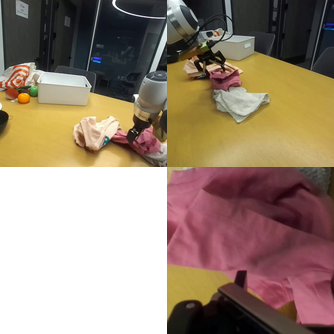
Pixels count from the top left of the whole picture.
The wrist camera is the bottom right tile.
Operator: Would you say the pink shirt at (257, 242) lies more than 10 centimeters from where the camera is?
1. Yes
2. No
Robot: 1
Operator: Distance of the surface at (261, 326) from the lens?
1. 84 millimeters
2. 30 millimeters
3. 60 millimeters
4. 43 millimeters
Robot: 1
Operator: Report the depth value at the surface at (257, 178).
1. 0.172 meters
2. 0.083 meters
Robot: 1
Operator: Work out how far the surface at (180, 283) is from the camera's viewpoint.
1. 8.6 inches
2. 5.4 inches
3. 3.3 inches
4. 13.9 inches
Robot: 4
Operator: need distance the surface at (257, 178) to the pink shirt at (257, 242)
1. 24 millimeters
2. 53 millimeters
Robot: 2
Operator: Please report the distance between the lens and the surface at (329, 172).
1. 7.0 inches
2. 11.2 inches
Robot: 1
